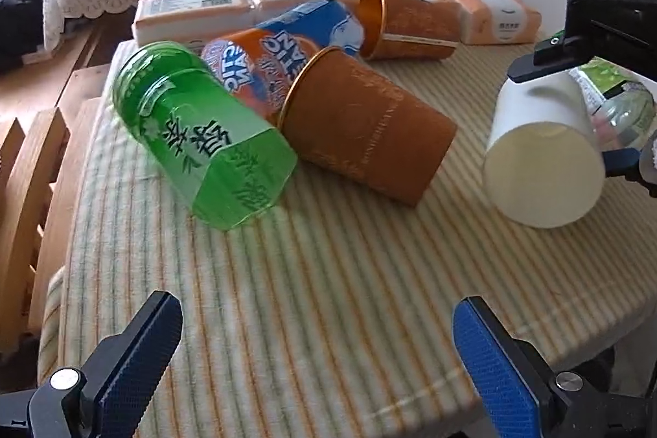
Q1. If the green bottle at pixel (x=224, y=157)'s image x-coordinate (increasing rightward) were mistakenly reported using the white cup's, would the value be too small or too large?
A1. Too large

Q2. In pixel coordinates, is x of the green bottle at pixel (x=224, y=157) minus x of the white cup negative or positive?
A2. Negative

